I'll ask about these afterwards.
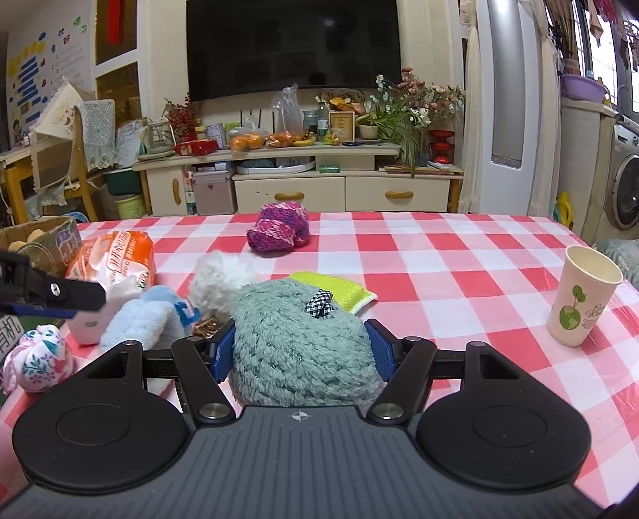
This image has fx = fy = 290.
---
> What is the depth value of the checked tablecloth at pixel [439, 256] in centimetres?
35.2 centimetres
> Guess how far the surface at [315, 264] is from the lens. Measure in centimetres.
34.9 centimetres
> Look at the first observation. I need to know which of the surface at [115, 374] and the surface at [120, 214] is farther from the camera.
the surface at [120, 214]
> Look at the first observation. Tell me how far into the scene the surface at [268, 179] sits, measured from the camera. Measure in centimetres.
135.3 centimetres
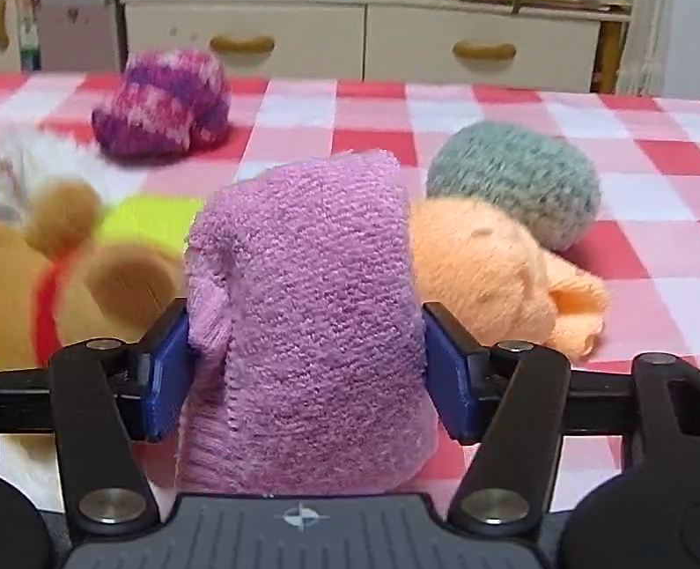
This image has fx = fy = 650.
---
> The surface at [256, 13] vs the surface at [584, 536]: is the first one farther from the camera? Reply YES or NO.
YES
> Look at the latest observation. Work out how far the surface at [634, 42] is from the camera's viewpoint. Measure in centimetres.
146.5 centimetres
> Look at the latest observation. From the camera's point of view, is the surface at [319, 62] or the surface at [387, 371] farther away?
the surface at [319, 62]
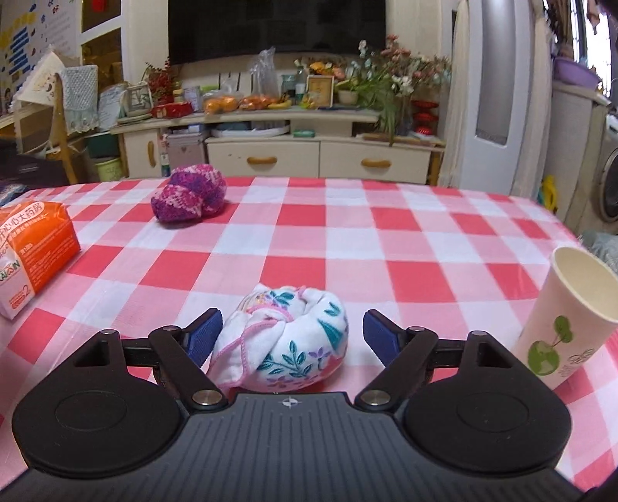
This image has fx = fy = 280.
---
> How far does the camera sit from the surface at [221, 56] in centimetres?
124.9 centimetres
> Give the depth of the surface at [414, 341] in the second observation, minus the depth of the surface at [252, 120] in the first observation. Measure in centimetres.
-128.8 centimetres
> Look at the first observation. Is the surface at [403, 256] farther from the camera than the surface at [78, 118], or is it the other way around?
the surface at [78, 118]
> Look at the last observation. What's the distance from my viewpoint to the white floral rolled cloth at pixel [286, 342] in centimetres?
9.9 centimetres
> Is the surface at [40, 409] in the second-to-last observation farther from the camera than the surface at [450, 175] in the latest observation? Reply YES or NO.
NO
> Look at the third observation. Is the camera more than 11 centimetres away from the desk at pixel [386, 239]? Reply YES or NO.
YES
